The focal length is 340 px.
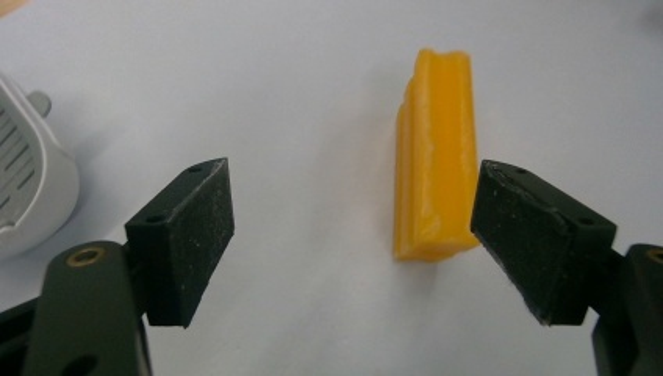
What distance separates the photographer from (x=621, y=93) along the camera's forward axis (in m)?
0.254

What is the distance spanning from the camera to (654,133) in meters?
0.242

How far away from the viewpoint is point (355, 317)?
20.4cm

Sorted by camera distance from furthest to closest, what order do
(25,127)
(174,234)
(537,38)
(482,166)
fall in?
(537,38) > (25,127) > (482,166) > (174,234)

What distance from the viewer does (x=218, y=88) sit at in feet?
0.849

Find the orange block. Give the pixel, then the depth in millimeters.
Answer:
[433, 157], 163 millimeters

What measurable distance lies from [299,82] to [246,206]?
0.103 metres

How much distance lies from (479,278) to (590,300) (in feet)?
0.484

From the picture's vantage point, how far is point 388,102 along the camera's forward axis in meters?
0.253

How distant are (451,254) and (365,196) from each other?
71 millimetres

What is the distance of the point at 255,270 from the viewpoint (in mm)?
214

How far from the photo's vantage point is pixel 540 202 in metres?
0.078

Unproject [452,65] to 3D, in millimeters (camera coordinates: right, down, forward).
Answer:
(68, -68, 187)

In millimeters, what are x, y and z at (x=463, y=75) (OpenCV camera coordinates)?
(73, -61, 184)

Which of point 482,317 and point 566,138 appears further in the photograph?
point 566,138

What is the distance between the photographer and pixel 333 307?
0.206m

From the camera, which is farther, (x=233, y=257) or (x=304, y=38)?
(x=304, y=38)

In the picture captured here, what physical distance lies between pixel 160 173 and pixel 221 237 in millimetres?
166
